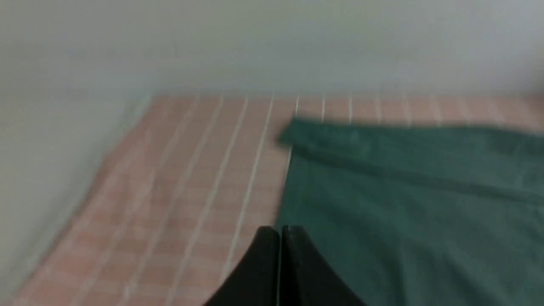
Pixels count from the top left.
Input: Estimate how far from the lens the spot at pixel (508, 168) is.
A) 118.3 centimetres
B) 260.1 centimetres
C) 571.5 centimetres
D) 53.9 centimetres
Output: D) 53.9 centimetres
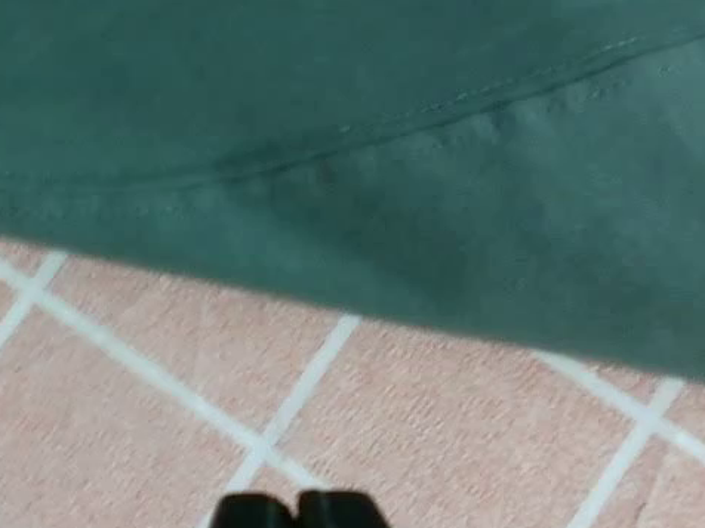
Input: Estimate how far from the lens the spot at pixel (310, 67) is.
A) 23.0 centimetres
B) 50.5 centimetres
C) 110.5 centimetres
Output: A) 23.0 centimetres
